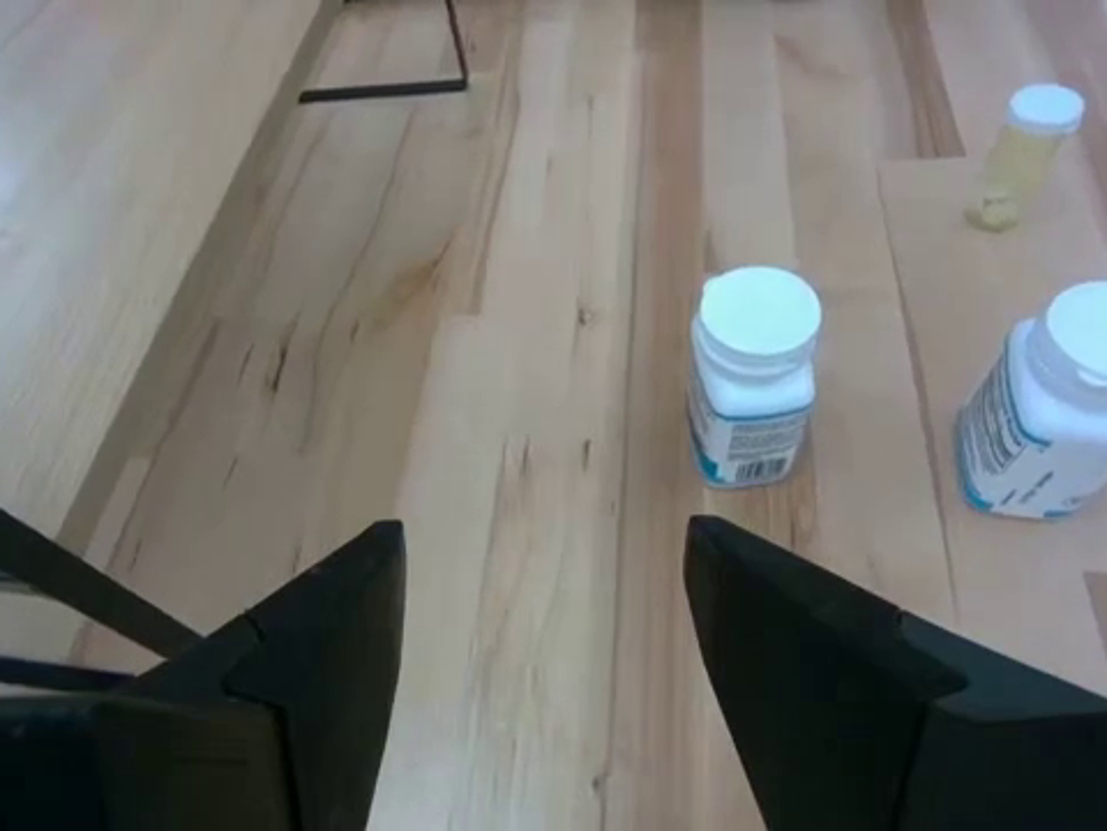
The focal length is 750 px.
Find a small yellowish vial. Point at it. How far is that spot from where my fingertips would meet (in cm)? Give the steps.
Where the fingertips would meet: pixel (544, 554), depth ≈ 11.0 cm
Small yellowish vial: pixel (1045, 114), depth ≈ 30.4 cm
Forward = object depth - fingertip depth = 30.4 - 11.0 = 19.4 cm
Right of the fingertips ≈ 22.5 cm
Down from the fingertips ≈ -14.6 cm
Straight-line distance = √(forward² + right² + down²) = √(19.4² + 22.5² + (-14.6)²) = 33.1 cm
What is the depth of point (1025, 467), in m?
0.251
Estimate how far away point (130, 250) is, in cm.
22.6
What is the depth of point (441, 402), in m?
0.355
